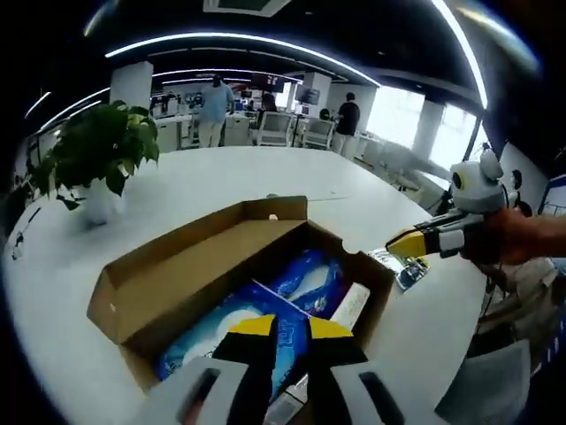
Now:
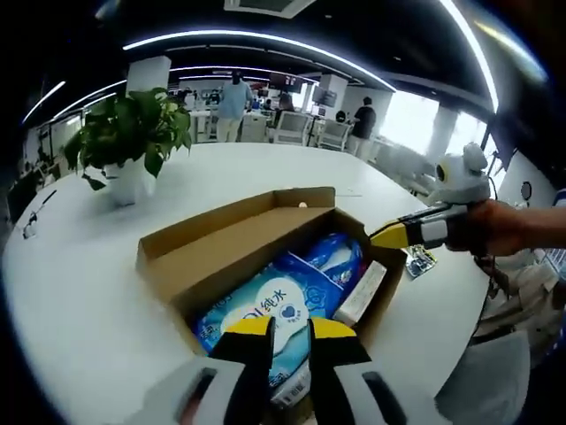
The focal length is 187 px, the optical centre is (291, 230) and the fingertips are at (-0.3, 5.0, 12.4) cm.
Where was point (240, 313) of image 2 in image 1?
[202, 348]
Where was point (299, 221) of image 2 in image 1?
[270, 237]
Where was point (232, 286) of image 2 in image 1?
[192, 319]
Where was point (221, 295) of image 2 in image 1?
[181, 329]
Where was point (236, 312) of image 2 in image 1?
[198, 346]
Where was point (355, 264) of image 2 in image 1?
[333, 288]
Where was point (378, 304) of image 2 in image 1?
[362, 331]
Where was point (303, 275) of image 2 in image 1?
[269, 306]
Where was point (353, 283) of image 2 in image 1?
[331, 310]
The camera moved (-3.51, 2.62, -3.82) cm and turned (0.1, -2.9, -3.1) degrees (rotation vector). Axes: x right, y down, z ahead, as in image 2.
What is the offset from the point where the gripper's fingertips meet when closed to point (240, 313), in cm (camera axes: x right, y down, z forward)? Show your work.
Same point in image 1: (202, 348)
Lens distortion: too large to triangulate
Depth by eye ≈ 19.1 cm
Right of the camera ≈ -5.8 cm
Down from the camera ≈ 9.4 cm
From the fingertips = (right, down, depth) − fingertips = (-5.8, 9.4, 19.1) − (-0.3, 5.0, 12.4) = (-5.5, 4.4, 6.7) cm
Would the fingertips close on that exact spot? no
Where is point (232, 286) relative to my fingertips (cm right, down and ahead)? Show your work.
Same point in image 1: (192, 319)
Lens distortion: too large to triangulate
Depth by eye ≈ 20.3 cm
Right of the camera ≈ -6.9 cm
Down from the camera ≈ 6.5 cm
From the fingertips = (right, down, depth) − fingertips = (-6.9, 6.5, 20.3) − (-0.3, 5.0, 12.4) = (-6.6, 1.5, 7.9) cm
Would the fingertips close on that exact spot? no
